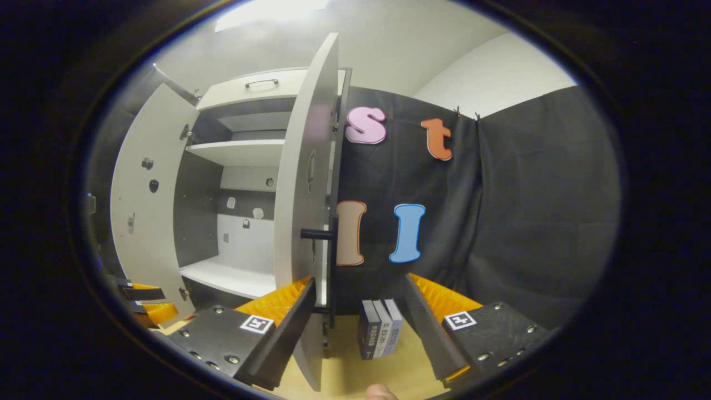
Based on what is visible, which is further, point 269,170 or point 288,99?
point 269,170

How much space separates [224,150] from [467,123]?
3.876 feet

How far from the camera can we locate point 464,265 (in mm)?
758

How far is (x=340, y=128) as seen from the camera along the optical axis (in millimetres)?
399

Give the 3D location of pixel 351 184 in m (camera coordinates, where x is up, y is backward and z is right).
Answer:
(0.093, -0.762, -0.017)

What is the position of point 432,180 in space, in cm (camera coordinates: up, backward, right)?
(12.3, -78.5, 36.6)

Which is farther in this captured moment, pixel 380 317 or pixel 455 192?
pixel 455 192

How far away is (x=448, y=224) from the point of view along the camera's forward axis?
2.519ft

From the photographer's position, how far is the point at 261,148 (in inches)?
15.16

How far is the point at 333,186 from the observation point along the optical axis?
1.260 ft

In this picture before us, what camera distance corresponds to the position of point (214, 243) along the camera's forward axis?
0.535 metres

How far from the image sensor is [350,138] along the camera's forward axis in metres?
0.751

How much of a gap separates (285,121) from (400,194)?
1.913ft

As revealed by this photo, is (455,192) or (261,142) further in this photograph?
(455,192)

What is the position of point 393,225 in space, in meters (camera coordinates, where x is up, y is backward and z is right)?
(-0.112, -0.773, 0.169)

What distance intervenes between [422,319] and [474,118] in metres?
1.226

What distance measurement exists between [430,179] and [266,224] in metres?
0.756

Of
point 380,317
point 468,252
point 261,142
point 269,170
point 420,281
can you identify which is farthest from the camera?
point 468,252

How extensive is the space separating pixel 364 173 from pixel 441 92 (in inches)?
45.93

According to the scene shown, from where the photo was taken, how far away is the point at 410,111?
0.791 m

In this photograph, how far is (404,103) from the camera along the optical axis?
0.793 meters

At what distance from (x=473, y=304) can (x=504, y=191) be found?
81.4cm

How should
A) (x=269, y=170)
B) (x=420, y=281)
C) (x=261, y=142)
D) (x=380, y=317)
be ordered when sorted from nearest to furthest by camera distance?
(x=420, y=281), (x=261, y=142), (x=380, y=317), (x=269, y=170)
